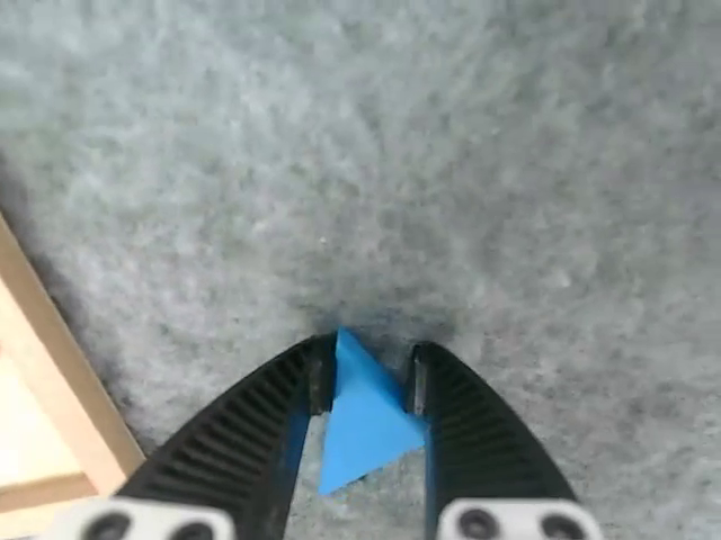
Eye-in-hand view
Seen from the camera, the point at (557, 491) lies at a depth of 8.0 cm.
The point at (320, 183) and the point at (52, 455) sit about 11.0 cm from each other.
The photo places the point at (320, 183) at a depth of 10.8 cm.
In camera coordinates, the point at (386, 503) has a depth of 15.0 cm.
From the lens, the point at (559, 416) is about 13.1 cm away.
